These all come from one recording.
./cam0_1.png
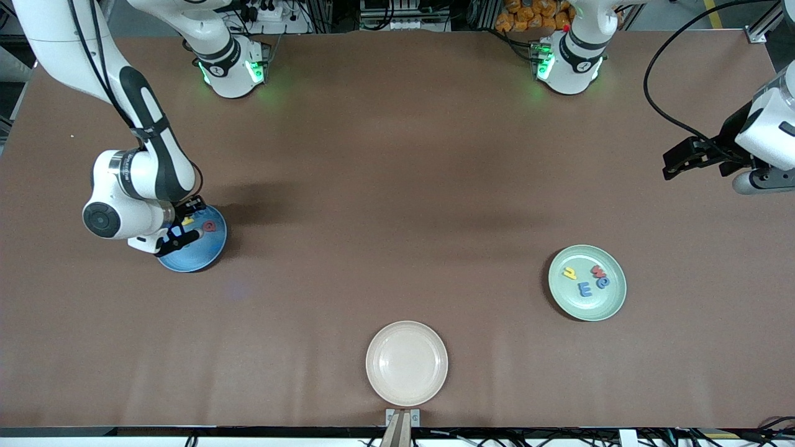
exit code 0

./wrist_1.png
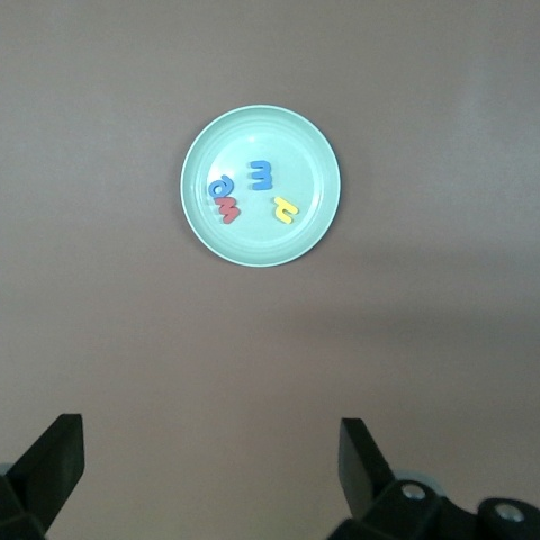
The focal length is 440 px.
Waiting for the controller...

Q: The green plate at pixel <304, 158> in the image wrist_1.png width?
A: 20.0 cm
